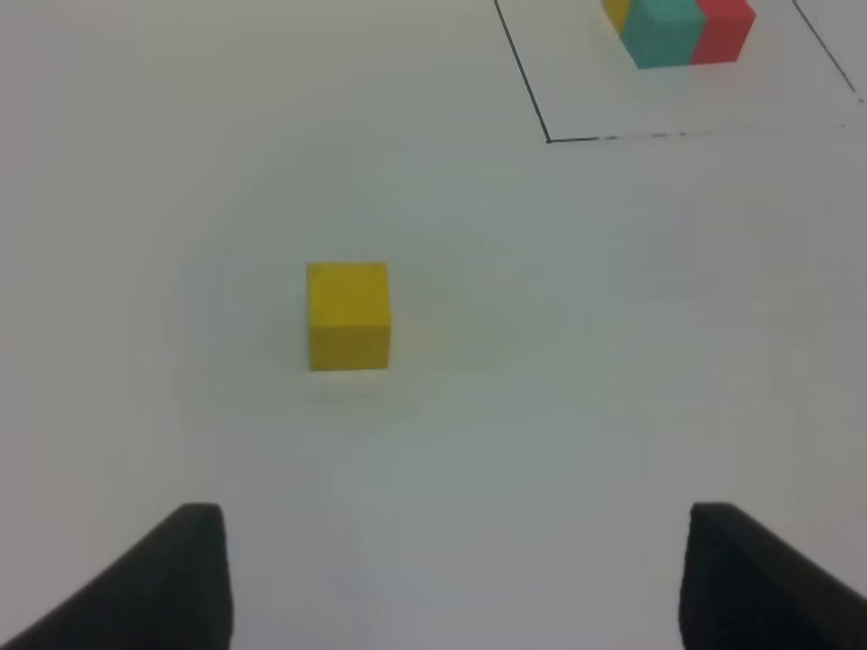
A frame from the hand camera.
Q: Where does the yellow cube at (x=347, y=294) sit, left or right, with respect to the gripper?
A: left
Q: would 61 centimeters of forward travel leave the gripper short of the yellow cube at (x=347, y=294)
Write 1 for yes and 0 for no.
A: 0
